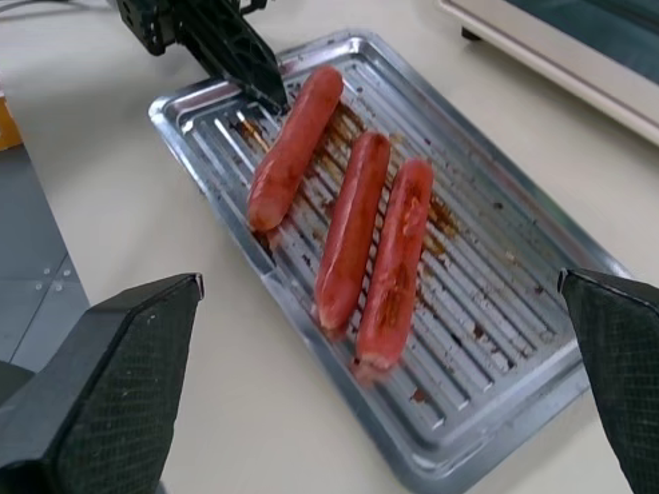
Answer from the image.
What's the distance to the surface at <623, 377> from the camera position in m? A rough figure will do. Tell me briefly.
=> It's roughly 0.08 meters from the lens.
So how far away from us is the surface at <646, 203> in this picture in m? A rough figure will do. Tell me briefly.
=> It's 0.28 meters away.
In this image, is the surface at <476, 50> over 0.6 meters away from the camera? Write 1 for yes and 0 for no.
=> 0
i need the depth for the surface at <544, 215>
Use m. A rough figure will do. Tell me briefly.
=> About 0.27 meters from the camera.
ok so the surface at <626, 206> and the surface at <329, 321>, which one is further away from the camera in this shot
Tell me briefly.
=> The surface at <626, 206>, by depth.
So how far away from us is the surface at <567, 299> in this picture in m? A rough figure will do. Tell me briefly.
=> The camera is 0.10 meters from the surface at <567, 299>.
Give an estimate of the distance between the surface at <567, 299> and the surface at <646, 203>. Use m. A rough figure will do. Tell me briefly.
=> Just about 0.22 meters.
